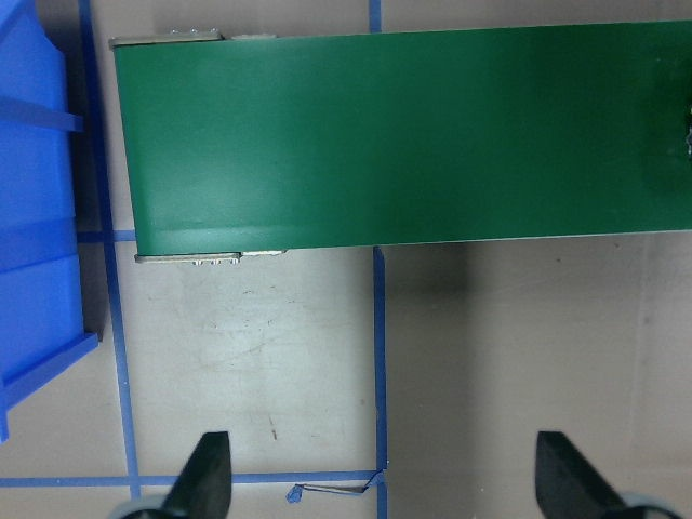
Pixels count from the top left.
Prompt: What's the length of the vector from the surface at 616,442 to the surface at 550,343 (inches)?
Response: 4.8 in

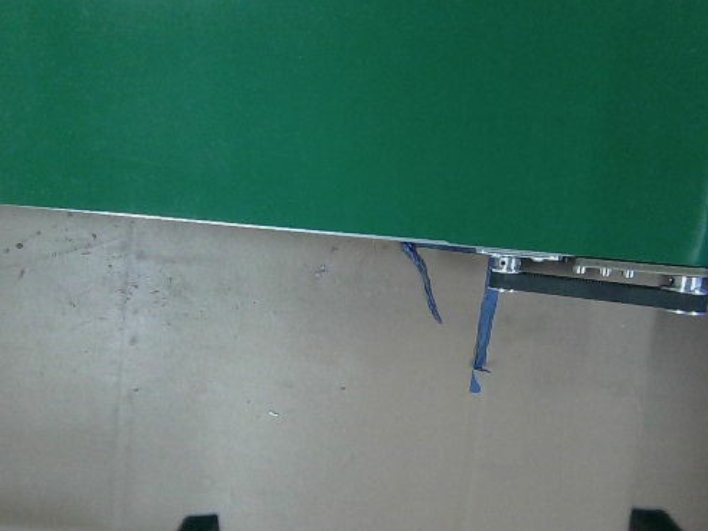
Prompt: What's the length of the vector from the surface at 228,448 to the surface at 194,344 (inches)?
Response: 3.1 in

